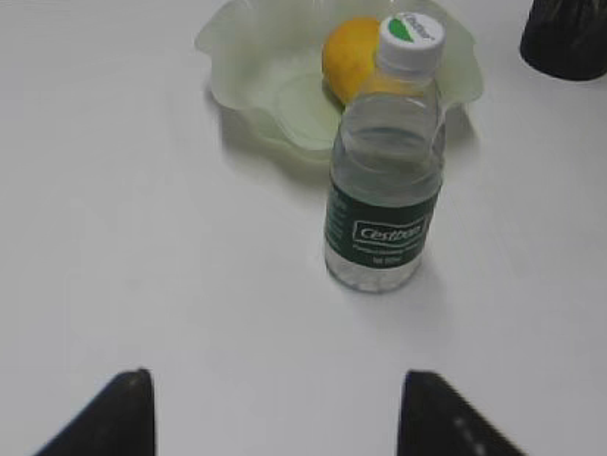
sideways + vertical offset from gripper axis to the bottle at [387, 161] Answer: Right 6.2 centimeters / down 2.8 centimeters
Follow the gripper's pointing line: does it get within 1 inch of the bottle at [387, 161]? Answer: No
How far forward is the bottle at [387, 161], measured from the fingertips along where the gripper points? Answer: 25.9 centimeters
